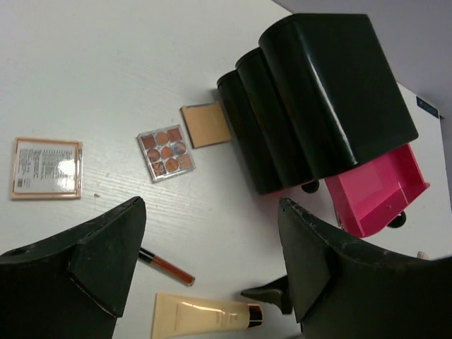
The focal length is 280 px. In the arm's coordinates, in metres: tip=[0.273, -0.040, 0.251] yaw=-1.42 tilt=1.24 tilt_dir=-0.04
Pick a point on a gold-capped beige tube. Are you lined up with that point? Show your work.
Gold-capped beige tube: pixel (179, 314)
Where the gripper would land if lowered vertically: (126, 235)
Error right in the image ≈ 0.073 m
Error up in the image ≈ -0.096 m
Image right, in the arm's axes = (cos(yaw), sin(yaw)) = (cos(-1.42), sin(-1.42)) = (0.150, -0.989)
Image up, in the arm's axes = (-sin(yaw), cos(yaw)) = (0.989, 0.150)
Move = error right × image right + error up × image up = 0.073 × (0.150, -0.989) + (-0.096) × (0.989, 0.150) = (-0.084, -0.087) m
Target = tip + move = (0.273, -0.040) + (-0.084, -0.087) = (0.189, -0.127) m
Length of the move = √((-0.084)² + (-0.087)²) = 0.121 m
Lined up (within 0.02 m)? 0.121 ≥ 0.02, so no
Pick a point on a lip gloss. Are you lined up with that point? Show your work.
Lip gloss: pixel (148, 257)
Where the gripper would land if lowered vertically: (126, 235)
Error right in the image ≈ 0.027 m
Error up in the image ≈ -0.026 m
Image right, in the arm's axes = (cos(yaw), sin(yaw)) = (cos(-1.42), sin(-1.42)) = (0.150, -0.989)
Image up, in the arm's axes = (-sin(yaw), cos(yaw)) = (0.989, 0.150)
Move = error right × image right + error up × image up = 0.027 × (0.150, -0.989) + (-0.026) × (0.989, 0.150) = (-0.022, -0.031) m
Target = tip + move = (0.273, -0.040) + (-0.022, -0.031) = (0.251, -0.071) m
Length of the move = √((-0.022)² + (-0.031)²) = 0.038 m
Lined up (within 0.02 m)? 0.038 ≥ 0.02, so no
